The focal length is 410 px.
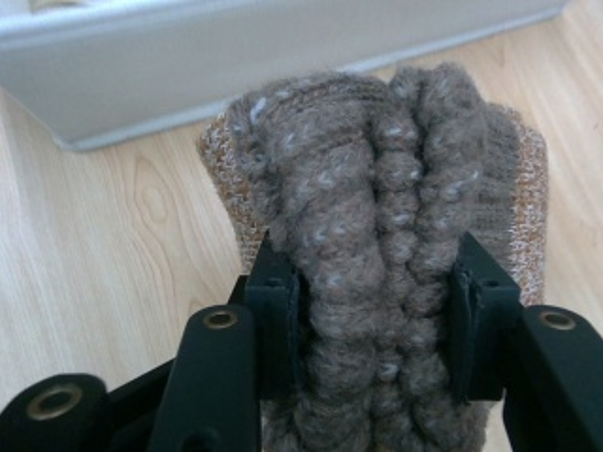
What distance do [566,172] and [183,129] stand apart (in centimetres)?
28.0

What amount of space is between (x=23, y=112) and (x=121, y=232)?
3.90 inches

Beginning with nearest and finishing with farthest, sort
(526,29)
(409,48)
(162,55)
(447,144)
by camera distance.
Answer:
(447,144) < (162,55) < (409,48) < (526,29)

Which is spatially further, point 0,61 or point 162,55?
point 162,55

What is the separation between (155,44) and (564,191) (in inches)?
11.40

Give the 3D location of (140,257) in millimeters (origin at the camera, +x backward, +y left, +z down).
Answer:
(-256, 97, 19)

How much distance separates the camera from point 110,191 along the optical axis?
0.262 m

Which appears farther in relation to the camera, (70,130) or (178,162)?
(178,162)

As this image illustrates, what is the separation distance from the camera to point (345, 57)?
10.73 inches

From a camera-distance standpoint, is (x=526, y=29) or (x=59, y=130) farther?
(x=526, y=29)

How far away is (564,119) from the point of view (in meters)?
0.306

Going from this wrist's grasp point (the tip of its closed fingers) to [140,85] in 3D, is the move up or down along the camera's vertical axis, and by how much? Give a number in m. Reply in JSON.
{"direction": "up", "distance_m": 0.082}

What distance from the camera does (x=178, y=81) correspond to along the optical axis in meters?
0.233

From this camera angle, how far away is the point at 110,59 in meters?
0.199

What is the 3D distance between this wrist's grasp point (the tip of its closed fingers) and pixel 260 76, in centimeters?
18.2

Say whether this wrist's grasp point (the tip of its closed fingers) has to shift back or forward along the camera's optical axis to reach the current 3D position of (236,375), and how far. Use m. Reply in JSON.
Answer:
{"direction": "back", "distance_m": 0.053}

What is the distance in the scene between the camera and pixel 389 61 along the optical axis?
293 mm

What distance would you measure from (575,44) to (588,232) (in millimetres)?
158

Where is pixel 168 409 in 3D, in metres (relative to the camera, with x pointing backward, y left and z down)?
(-0.053, 0.017, 0.023)

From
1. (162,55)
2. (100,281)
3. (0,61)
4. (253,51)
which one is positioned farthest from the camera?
(100,281)

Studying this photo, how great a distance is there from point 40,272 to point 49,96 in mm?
103

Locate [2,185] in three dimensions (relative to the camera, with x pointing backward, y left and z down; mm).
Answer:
(-257, 179, -24)

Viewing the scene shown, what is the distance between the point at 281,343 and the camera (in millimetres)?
76

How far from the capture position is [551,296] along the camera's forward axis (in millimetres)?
276

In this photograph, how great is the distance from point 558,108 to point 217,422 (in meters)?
0.353

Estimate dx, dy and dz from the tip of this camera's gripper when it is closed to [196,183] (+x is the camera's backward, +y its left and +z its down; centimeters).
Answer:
(-15.7, 8.3, -3.4)

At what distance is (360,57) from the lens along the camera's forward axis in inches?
11.01
